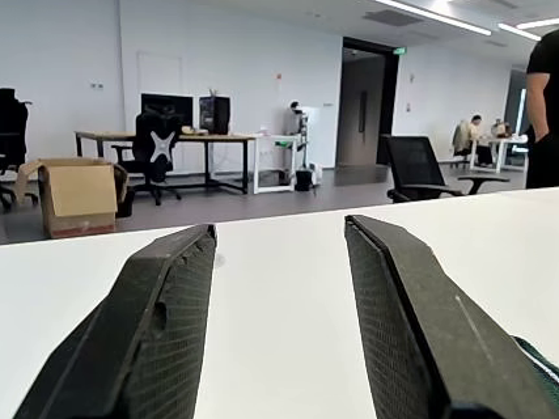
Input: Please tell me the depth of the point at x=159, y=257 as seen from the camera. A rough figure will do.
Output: About 3 inches from the camera.
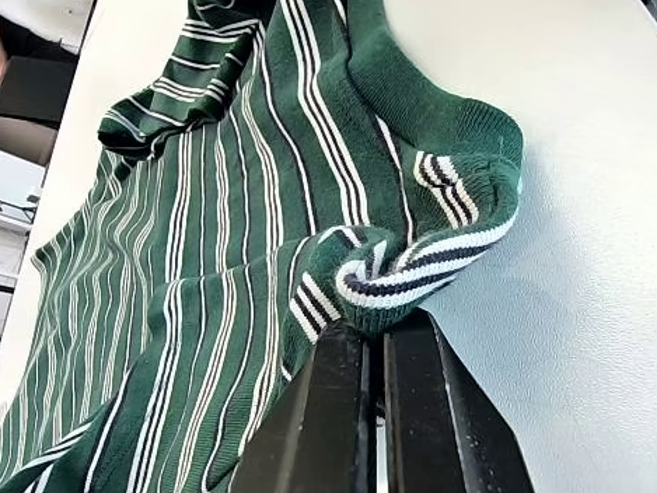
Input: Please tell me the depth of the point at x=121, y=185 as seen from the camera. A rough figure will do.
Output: About 14 inches from the camera.
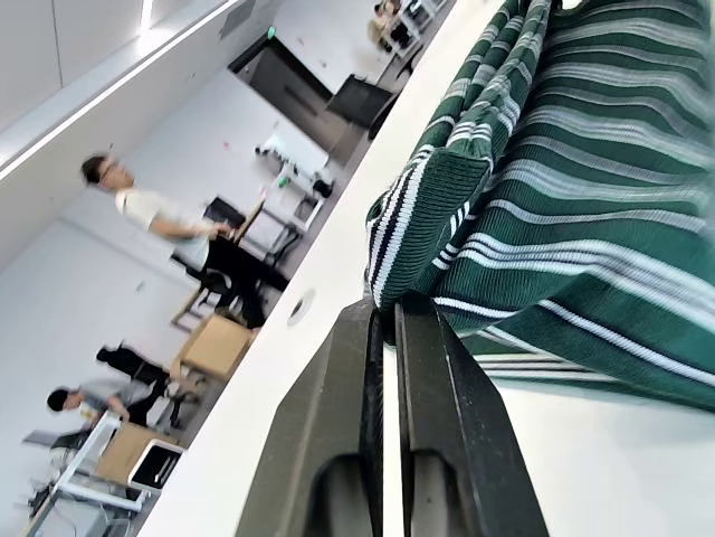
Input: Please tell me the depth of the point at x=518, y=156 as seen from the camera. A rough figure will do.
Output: About 5 inches from the camera.
